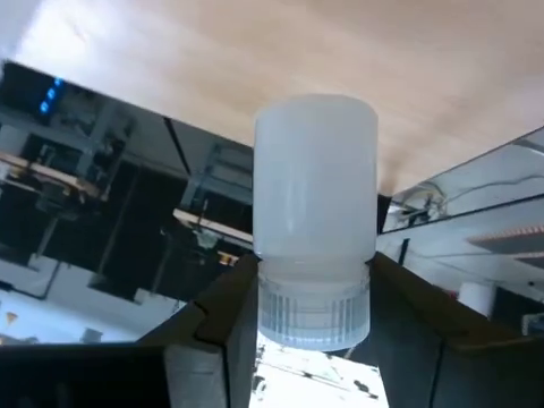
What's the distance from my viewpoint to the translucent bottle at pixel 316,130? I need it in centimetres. 10.5 centimetres
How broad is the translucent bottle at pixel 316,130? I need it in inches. 1.4 inches
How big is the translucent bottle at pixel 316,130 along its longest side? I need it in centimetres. 7.2 centimetres
